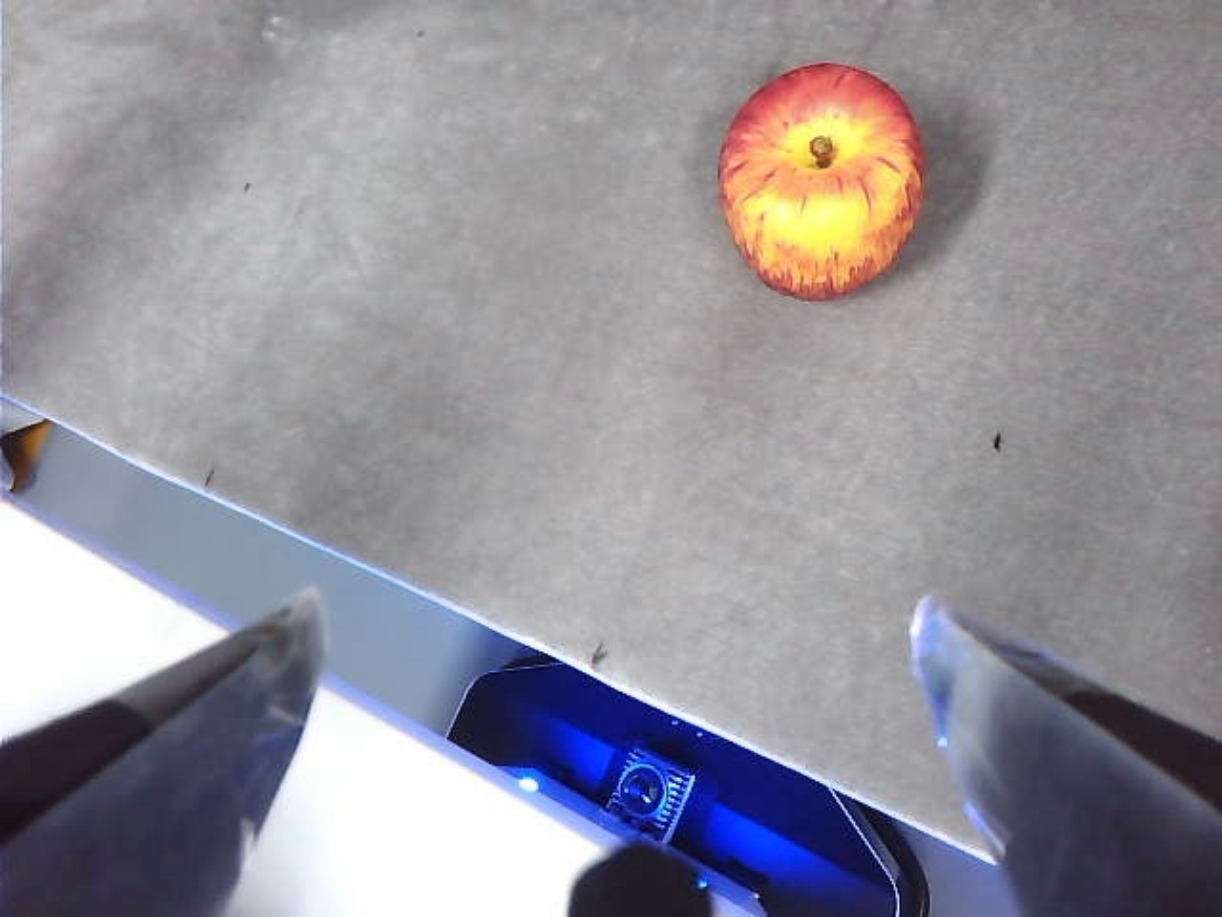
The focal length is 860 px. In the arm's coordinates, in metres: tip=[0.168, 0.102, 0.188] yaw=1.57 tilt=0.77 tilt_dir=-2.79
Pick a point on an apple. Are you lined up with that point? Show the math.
Apple: pixel (820, 184)
Where the gripper would land if lowered vertically: (789, 699)
Offset right in the image ~ 0.028 m
Offset up in the image ~ 0.155 m
Image right, in the arm's axes = (cos(yaw), sin(yaw)) = (cos(1.57), sin(1.57)) = (0.001, 1.000)
Image up, in the arm's axes = (-sin(yaw), cos(yaw)) = (-1.000, 0.001)
Move = offset right * image right + offset up * image up = 0.028 * (0.001, 1.000) + 0.155 * (-1.000, 0.001) = (-0.155, 0.028) m
Target = tip + move = (0.168, 0.102) + (-0.155, 0.028) = (0.013, 0.130) m
Distance to move = sqrt((-0.155)**2 + 0.028**2) = 0.158 m
Lined up (within 0.02 m)? 0.158 >= 0.02, so no
